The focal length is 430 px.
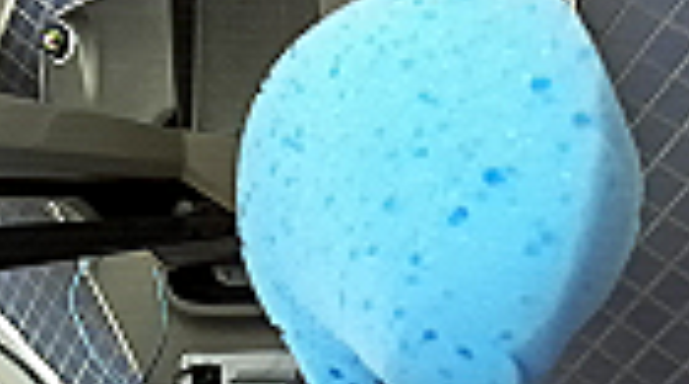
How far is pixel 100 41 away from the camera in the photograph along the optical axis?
55.6 cm

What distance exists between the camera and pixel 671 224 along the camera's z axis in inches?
23.29

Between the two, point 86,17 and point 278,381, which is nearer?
point 278,381

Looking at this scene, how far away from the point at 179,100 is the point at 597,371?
70.1 cm

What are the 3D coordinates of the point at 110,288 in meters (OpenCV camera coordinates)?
(-0.277, 0.114, 0.510)

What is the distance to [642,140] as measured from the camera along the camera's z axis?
59.5cm

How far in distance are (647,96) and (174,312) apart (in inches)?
26.59

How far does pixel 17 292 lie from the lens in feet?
3.392

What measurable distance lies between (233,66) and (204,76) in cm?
4.4

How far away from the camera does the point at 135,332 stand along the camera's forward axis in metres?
0.497

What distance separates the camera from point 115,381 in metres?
0.935

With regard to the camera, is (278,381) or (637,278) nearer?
(278,381)

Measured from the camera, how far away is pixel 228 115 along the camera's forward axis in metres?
0.504

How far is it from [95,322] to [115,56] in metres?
0.657

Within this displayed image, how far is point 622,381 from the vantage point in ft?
2.047

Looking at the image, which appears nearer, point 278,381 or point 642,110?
point 278,381

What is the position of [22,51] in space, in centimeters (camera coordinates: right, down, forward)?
(-73.9, -32.2, 99.9)

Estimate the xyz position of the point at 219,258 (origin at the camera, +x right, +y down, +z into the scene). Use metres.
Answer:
(-0.116, 0.062, 0.399)

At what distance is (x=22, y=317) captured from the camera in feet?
3.391

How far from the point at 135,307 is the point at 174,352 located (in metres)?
0.072

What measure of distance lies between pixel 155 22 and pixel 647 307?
76.9 centimetres
